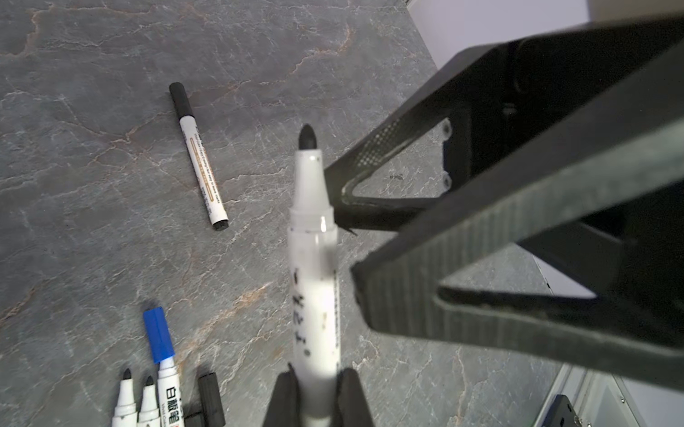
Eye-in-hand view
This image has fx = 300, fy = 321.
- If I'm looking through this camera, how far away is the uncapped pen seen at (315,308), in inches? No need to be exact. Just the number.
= 3
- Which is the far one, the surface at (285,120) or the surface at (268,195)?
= surface at (285,120)
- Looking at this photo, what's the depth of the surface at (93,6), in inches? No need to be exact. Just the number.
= 10
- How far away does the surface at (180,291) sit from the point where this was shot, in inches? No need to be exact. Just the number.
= 9
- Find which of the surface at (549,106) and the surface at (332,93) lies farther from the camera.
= surface at (332,93)
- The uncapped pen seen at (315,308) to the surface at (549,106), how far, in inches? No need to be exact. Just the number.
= 4
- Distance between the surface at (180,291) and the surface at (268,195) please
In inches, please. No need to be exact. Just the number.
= 5
